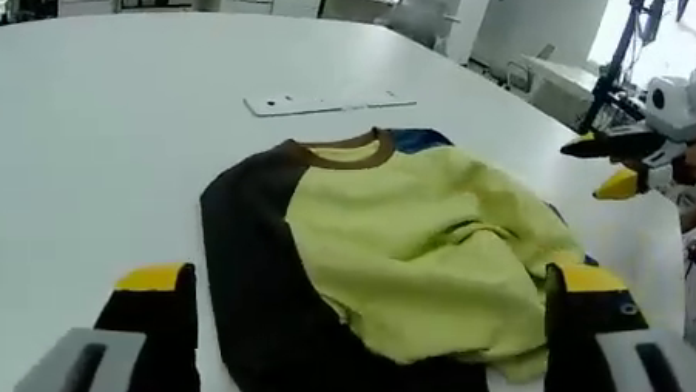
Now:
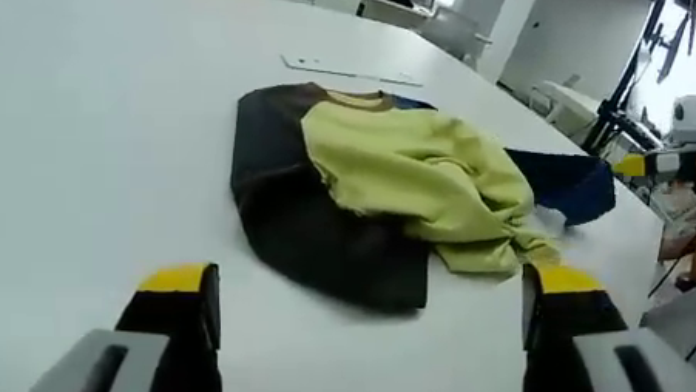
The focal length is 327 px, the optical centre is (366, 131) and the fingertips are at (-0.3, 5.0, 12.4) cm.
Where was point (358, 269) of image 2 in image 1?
out of view
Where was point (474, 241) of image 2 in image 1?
[538, 346]
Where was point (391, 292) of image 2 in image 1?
out of view
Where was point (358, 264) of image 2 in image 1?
out of view
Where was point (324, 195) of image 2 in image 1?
[348, 340]
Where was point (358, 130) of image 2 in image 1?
[364, 207]
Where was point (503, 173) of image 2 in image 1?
[552, 238]
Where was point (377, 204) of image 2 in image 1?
[419, 349]
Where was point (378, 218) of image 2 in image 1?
[423, 360]
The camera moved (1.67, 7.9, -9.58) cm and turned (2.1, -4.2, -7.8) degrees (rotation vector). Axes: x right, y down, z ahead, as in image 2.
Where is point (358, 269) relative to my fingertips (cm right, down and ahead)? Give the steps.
In image 1: out of view, so can't triangulate
Depth by eye: about 20.6 cm
Right of the camera: about -0.5 cm
Down from the camera: about 9.3 cm
Offset = (right, down, depth) - fingertips = (-0.5, 9.3, 20.6) - (-0.3, 5.0, 12.4) = (-0.2, 4.3, 8.2) cm
Between the fingers? no
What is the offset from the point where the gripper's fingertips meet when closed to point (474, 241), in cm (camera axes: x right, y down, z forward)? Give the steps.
In image 1: (538, 346)
Lens distortion: too large to triangulate
Depth by eye: about 24.9 cm
Right of the camera: about 8.9 cm
Down from the camera: about 9.1 cm
Offset = (right, down, depth) - fingertips = (8.9, 9.1, 24.9) - (-0.3, 5.0, 12.4) = (9.2, 4.1, 12.5) cm
Between the fingers? no
